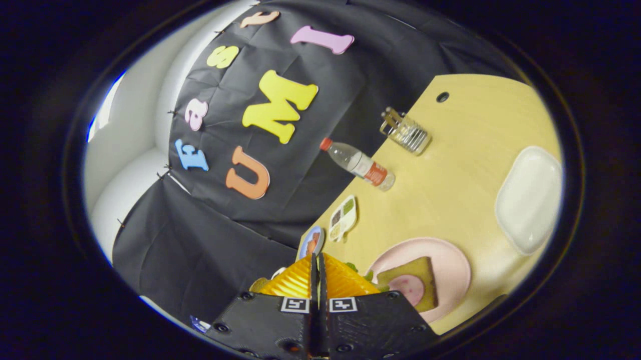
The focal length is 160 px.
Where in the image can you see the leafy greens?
(370, 275)

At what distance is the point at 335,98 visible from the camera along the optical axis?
0.649 metres

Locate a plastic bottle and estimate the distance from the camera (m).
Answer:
[358, 165], 0.410 m

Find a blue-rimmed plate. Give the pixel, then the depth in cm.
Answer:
(311,242), 69.6 cm

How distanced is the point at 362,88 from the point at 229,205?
1.129 meters

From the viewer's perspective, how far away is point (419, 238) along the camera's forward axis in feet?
0.729

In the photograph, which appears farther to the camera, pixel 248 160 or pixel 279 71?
pixel 248 160

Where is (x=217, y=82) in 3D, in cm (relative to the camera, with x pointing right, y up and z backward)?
(-62.6, 66.4, -58.4)

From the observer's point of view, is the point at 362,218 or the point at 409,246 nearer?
the point at 409,246

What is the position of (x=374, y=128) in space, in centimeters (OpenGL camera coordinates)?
(23.8, 29.5, -71.3)

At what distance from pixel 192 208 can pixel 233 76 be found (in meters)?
1.045

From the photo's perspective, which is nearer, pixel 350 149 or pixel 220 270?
pixel 350 149

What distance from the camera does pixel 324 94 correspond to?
0.643 m

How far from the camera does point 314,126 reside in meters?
0.732

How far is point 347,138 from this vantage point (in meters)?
0.750

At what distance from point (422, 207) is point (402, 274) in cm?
17.4

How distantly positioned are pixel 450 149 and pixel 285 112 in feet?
2.329

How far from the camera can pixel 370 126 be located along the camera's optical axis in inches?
27.96

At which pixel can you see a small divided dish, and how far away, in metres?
[343, 217], 0.584 metres

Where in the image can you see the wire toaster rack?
(406,132)

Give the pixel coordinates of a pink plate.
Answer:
(450, 260)

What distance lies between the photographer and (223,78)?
57.4 cm

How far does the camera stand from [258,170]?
2.850 feet
